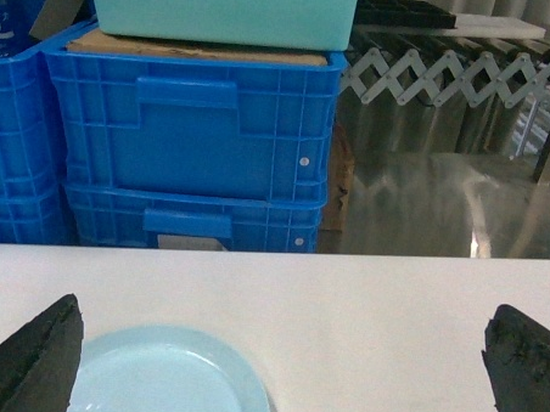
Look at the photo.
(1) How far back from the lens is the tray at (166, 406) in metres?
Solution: 0.37
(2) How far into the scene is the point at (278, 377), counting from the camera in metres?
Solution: 0.41
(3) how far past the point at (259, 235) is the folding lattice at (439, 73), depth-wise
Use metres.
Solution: 0.86
